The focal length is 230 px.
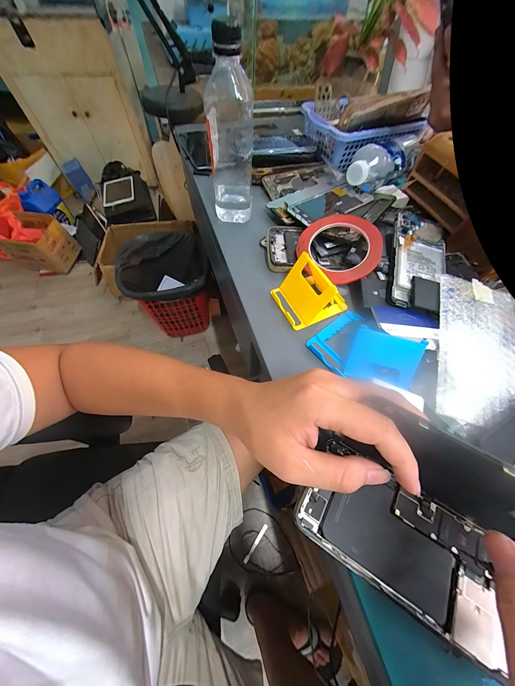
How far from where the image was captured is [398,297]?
280mm

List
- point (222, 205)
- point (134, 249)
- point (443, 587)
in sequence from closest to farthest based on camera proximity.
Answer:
point (443, 587), point (222, 205), point (134, 249)

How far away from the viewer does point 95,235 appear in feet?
4.632

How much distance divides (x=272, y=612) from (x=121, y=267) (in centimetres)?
119.3

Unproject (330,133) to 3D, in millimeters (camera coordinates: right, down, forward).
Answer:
(134, -387, 419)

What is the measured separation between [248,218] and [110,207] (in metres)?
1.295

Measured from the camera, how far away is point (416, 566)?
163 mm

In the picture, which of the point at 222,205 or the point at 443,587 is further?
the point at 222,205

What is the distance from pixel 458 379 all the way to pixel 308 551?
1.678 feet

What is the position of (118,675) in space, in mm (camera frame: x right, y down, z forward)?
(-136, 327, 223)

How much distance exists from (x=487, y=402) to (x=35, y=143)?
2801mm

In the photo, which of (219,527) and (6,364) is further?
(219,527)

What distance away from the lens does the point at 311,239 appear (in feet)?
1.070

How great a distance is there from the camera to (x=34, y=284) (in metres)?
1.234

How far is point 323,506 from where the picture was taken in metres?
0.181

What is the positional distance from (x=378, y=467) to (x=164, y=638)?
40.4 centimetres

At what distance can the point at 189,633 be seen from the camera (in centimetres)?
34.5

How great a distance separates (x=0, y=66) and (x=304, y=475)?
279.6cm

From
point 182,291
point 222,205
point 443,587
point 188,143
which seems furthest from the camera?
point 182,291

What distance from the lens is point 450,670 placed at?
0.145m

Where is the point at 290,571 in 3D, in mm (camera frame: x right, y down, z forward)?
(102, 703, 697)

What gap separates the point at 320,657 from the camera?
603 millimetres

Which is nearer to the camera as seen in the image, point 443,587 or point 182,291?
point 443,587
